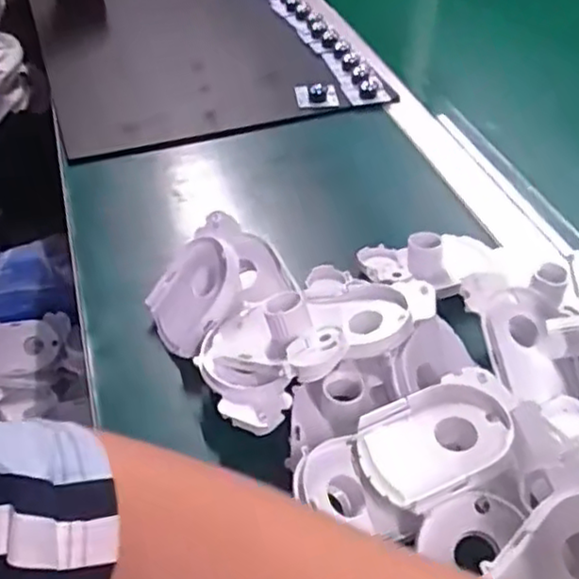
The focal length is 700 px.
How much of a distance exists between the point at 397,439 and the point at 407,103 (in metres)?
0.449

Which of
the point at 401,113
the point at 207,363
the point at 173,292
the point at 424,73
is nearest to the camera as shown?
the point at 207,363

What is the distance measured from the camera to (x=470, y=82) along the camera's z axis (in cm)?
164.9

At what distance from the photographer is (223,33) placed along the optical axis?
0.997m

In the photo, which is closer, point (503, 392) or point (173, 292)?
point (503, 392)

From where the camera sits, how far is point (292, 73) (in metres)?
0.768

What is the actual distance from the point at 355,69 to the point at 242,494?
1.865 ft

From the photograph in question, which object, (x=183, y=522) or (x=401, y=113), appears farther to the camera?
(x=401, y=113)

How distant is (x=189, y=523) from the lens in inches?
11.71

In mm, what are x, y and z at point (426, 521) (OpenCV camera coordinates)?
(73, 124, 379)

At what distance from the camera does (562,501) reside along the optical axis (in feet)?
1.169

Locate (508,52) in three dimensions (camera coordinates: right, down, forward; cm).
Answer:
(51.1, -55.3, 160.4)

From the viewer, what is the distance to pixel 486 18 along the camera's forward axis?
1537 millimetres

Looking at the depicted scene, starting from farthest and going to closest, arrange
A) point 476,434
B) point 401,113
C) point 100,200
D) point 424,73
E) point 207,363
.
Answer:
point 424,73 → point 401,113 → point 100,200 → point 207,363 → point 476,434

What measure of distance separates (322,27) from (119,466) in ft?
2.183

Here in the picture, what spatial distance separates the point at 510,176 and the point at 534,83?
1078 millimetres

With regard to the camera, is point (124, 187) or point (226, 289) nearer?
point (226, 289)

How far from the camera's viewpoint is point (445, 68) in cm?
163.0

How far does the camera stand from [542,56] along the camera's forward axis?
5.197 feet

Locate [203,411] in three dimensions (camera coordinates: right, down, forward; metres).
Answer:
(-0.061, 0.087, 0.498)

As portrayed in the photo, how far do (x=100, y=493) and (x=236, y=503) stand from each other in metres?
0.056

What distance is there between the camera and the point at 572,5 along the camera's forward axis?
1.475 meters

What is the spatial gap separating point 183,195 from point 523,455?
0.377m
